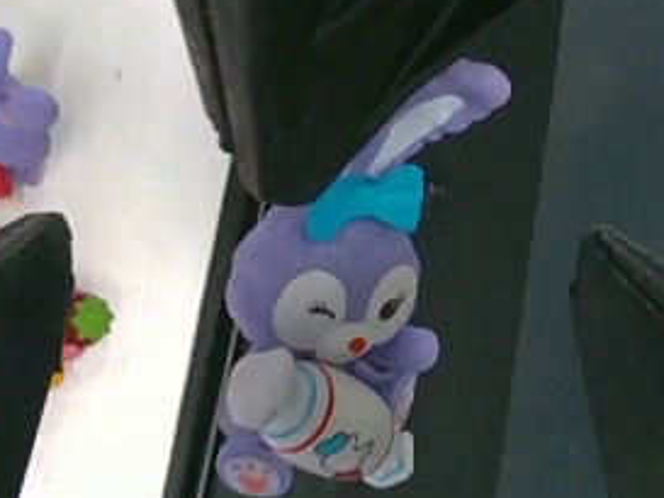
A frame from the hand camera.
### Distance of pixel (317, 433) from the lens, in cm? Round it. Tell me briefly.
It's 17 cm away.

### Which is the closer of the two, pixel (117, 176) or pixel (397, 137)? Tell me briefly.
It's pixel (397, 137).

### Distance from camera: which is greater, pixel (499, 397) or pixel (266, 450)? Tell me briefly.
Farther: pixel (499, 397)

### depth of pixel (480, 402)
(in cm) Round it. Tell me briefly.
The depth is 45 cm.

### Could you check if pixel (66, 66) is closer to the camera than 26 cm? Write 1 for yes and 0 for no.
0

